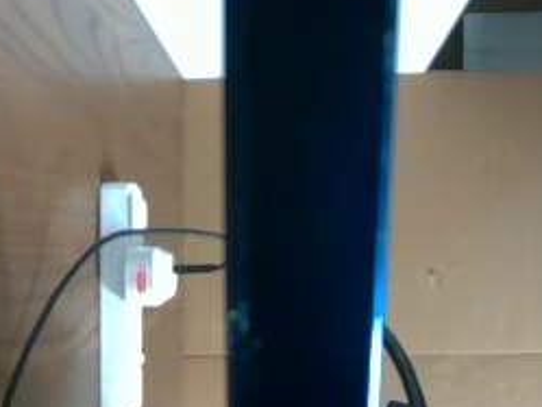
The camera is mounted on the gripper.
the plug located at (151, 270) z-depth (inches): 23
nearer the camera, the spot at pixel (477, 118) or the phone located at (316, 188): phone located at (316, 188)
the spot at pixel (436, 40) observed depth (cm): 92
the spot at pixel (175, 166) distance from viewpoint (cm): 100
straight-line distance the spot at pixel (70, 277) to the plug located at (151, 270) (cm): 8
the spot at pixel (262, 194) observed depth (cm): 5
